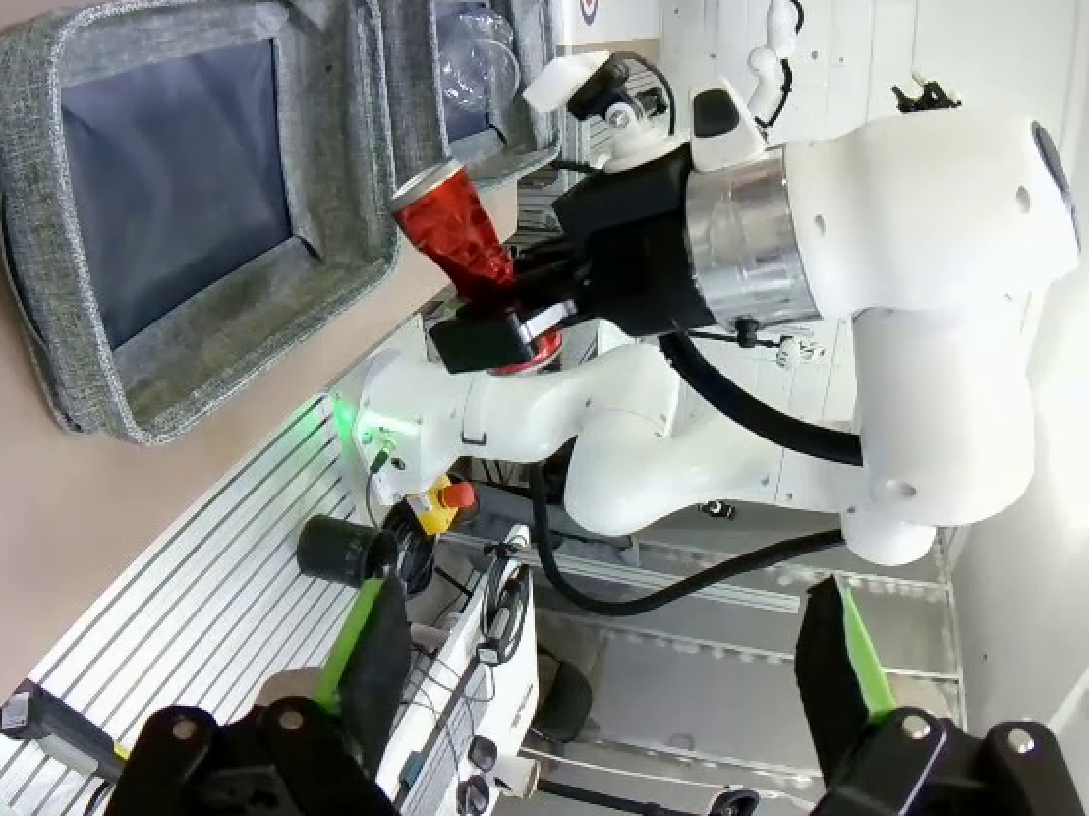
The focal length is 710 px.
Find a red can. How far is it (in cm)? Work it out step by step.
Pixel: (437, 205)
Endpoints: (423, 252), (486, 216)
Span in the image = √((486 - 423)² + (252 - 216)²) = 73 px
Actual span ≈ 4.0 cm
Distance from the camera = focal length × actual span / span in the image = 710 × 4.0 / 73 = 38.9 cm
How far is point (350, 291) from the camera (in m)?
0.485
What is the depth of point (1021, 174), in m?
0.223
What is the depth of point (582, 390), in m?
0.862
